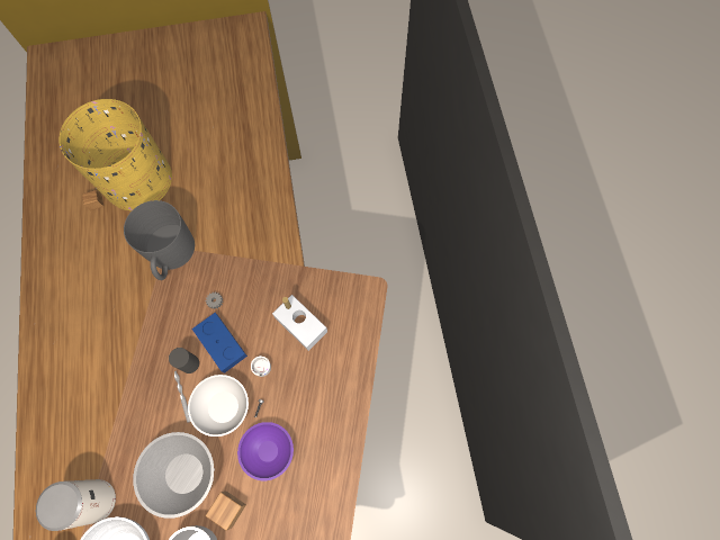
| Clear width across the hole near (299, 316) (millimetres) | 24 millimetres |
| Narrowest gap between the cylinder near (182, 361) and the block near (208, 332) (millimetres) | 22 millimetres |
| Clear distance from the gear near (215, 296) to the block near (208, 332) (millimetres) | 13 millimetres |
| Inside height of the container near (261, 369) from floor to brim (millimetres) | 15 millimetres |
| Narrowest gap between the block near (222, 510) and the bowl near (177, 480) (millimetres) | 16 millimetres |
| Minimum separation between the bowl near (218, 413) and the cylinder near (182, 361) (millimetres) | 32 millimetres |
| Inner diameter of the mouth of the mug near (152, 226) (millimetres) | 96 millimetres |
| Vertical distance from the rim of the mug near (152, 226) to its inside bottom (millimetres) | 92 millimetres |
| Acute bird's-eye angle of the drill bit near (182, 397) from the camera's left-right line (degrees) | 69 deg |
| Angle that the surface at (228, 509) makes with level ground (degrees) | 0 deg |
